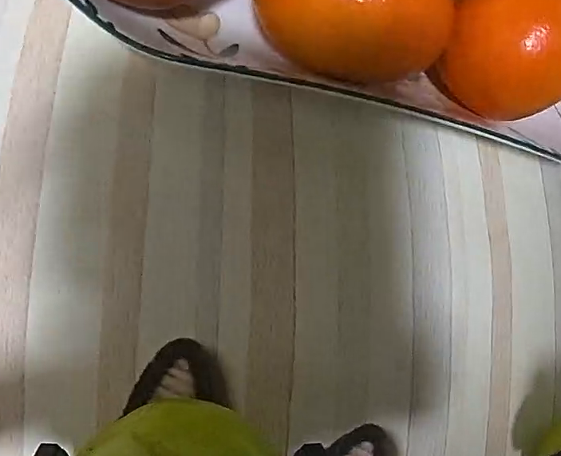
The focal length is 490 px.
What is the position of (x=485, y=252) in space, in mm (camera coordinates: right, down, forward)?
(79, 6, 177)

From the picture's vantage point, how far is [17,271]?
12.6 centimetres

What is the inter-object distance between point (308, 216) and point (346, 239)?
0.048 feet

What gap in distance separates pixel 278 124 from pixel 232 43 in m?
0.031

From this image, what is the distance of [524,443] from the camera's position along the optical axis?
0.164 m

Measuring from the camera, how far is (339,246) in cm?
15.8

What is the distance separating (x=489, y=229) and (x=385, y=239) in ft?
0.164

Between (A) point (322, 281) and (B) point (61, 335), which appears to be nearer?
(B) point (61, 335)

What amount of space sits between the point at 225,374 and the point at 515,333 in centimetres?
11.5

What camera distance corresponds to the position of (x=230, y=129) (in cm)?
15.8

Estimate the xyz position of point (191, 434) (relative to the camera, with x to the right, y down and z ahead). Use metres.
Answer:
(-0.017, 0.042, 0.092)

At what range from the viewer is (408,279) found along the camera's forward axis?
0.535 feet

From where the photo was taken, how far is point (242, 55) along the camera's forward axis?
150 millimetres

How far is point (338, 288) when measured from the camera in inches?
6.06

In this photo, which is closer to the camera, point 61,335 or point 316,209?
point 61,335

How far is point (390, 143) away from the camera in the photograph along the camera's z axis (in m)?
0.176

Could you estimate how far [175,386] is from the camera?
0.131m

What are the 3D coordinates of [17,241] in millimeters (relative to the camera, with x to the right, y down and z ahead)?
(-76, 2, 128)

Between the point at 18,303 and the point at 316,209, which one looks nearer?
the point at 18,303

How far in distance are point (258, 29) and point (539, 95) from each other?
0.098m

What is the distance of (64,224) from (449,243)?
13.1 cm
